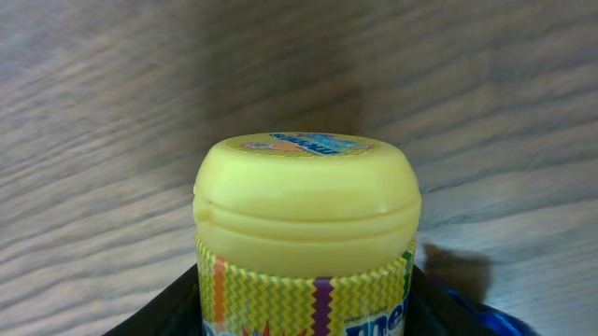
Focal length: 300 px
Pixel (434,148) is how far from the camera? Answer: approximately 0.112 metres
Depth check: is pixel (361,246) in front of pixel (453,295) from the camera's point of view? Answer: yes
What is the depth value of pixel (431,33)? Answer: approximately 0.104 metres
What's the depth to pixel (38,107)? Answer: approximately 0.126 metres
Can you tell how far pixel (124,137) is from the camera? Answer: approximately 0.125 metres
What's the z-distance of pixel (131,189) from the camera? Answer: approximately 0.129 metres
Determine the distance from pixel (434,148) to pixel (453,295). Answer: approximately 0.056 metres
